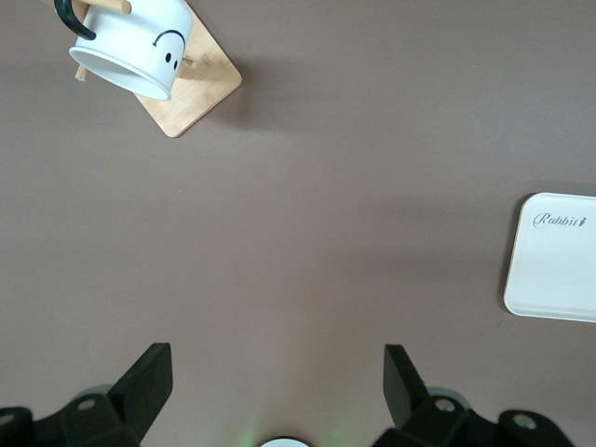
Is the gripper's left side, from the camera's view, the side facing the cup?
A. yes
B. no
A
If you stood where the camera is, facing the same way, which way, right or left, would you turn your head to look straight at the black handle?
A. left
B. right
A
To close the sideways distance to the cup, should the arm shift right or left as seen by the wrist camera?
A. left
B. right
A
